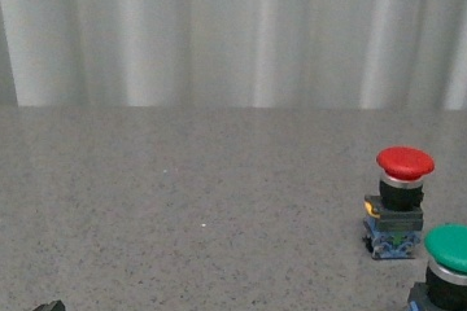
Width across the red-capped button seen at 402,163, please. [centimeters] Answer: about 3.6 cm
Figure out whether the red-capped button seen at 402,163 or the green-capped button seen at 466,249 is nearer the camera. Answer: the green-capped button
